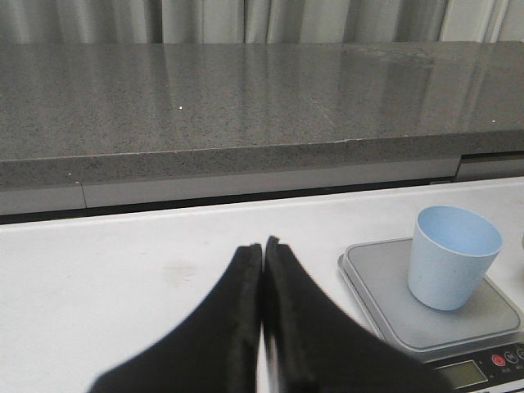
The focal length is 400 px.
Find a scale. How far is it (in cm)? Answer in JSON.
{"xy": [384, 286], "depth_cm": 42.0}
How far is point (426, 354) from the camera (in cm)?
35.9
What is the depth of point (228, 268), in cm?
10.5
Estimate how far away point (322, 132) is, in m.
0.603
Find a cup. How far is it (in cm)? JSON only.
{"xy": [452, 256], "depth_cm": 34.8}
